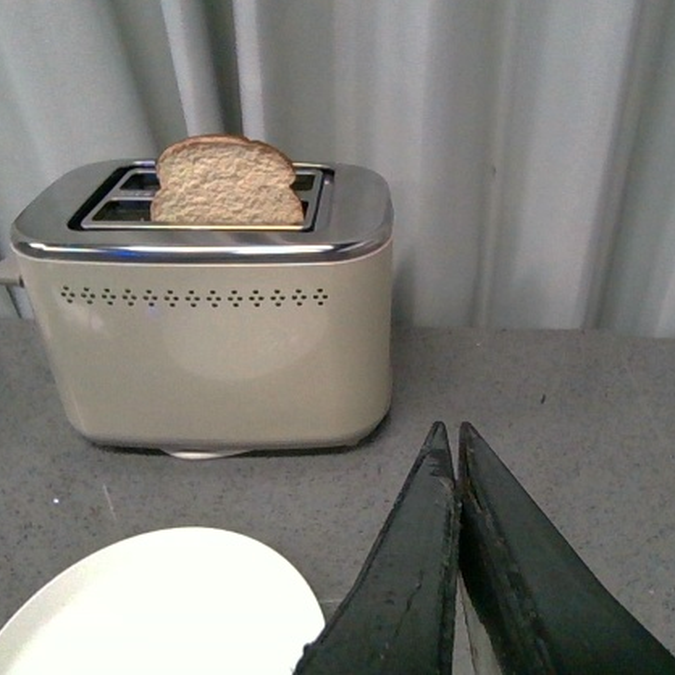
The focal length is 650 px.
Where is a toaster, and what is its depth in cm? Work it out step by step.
Position in the image: (196, 339)
Edge pixels: (32, 307), (389, 310)
Apparent size = √((389 − 32)² + (310 − 307)²) = 357 px
Physical size ≈ 23.4 cm
Distance from the camera = focal length × physical size ÷ apparent size = 650 × 23.4 ÷ 357 = 42.6 cm
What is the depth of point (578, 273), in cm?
61.3
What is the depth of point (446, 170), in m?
0.581
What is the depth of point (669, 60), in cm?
54.7
